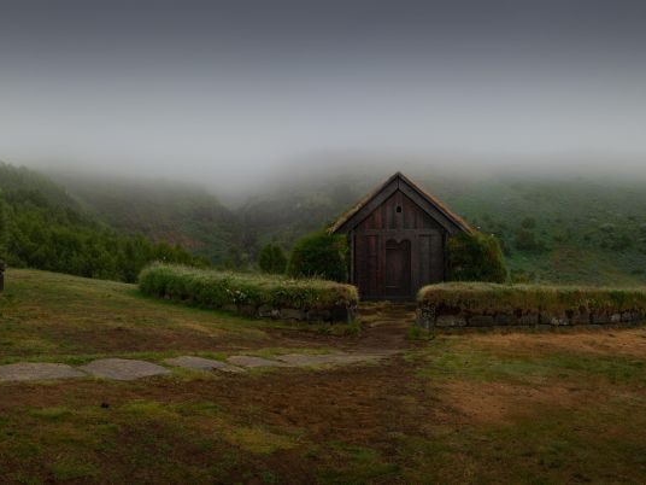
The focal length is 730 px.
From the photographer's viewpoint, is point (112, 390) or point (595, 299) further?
point (595, 299)

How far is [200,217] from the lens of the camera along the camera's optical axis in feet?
247

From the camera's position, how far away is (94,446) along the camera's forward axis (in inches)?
226

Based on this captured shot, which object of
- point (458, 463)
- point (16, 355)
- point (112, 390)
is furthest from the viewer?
point (16, 355)

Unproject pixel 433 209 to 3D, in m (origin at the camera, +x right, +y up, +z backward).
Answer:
(3.81, 1.16, -25.90)

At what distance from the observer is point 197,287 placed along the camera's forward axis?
17.4m

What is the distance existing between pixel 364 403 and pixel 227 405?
5.72 ft

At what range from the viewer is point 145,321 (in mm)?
13366

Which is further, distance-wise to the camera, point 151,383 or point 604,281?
point 604,281

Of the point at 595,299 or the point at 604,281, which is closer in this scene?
the point at 595,299

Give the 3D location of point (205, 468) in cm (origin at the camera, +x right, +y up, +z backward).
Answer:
(-92, -176, -560)

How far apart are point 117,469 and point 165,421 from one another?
1237 mm

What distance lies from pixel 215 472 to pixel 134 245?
3393 cm

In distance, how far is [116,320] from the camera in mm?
13129

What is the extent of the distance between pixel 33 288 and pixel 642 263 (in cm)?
3576

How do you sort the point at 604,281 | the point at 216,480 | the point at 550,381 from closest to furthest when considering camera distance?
the point at 216,480 < the point at 550,381 < the point at 604,281

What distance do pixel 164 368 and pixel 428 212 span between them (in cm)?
1794

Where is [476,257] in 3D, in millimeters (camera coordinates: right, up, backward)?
(5168, -514, -25300)

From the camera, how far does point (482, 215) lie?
52375 millimetres

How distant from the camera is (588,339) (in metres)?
15.8

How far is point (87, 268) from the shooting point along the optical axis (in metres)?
30.8

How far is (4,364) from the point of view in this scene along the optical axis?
8.27 metres

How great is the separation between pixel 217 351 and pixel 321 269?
13.1 m
